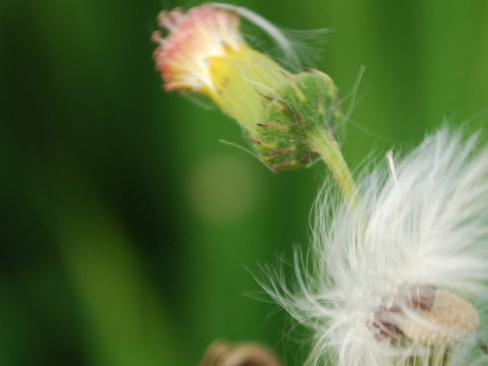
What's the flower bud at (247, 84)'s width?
0.006 m

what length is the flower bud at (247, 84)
0.013 m

